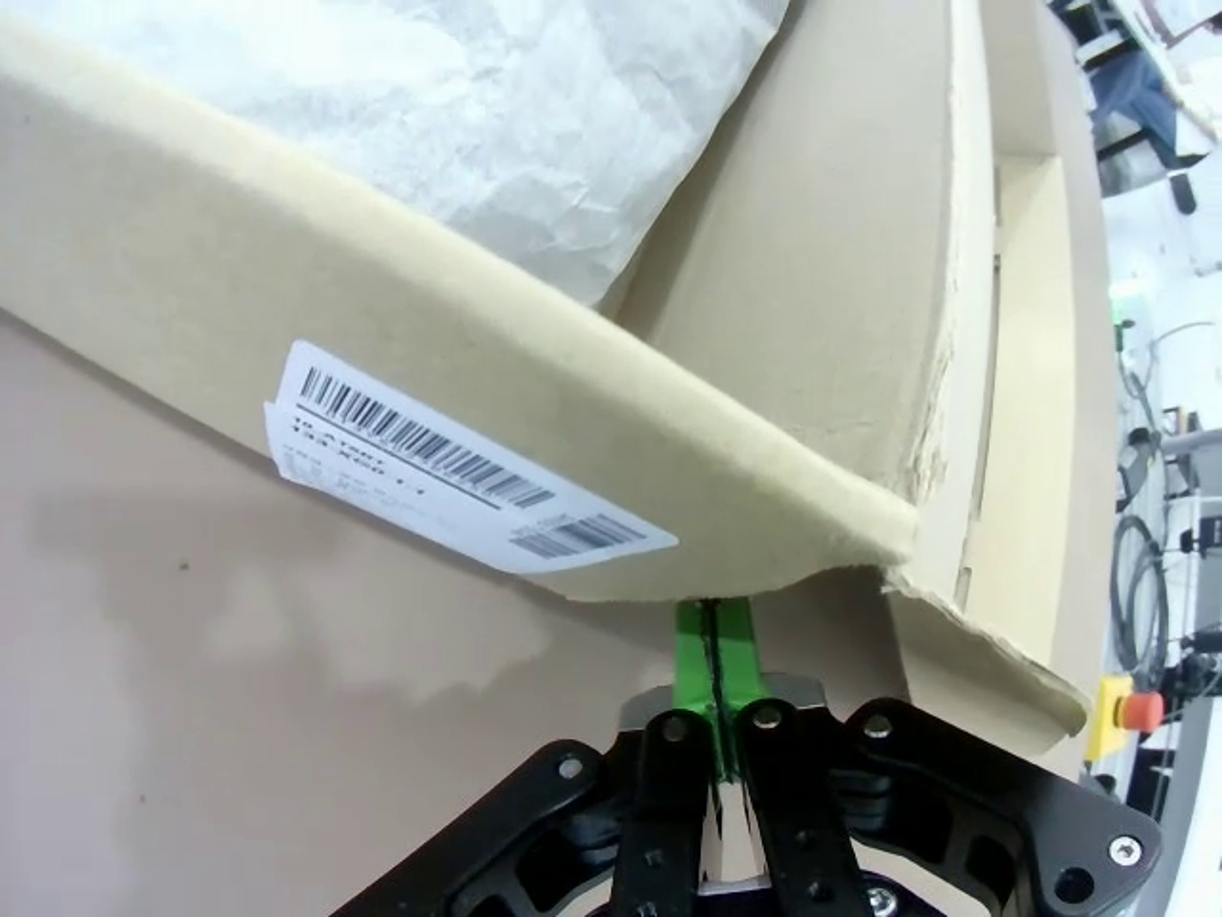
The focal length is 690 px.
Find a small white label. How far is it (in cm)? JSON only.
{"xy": [350, 438], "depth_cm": 8.5}
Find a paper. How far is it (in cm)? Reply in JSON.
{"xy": [541, 125], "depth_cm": 11.0}
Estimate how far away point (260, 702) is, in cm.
13.9
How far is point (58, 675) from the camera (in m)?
0.12
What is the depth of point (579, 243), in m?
0.13
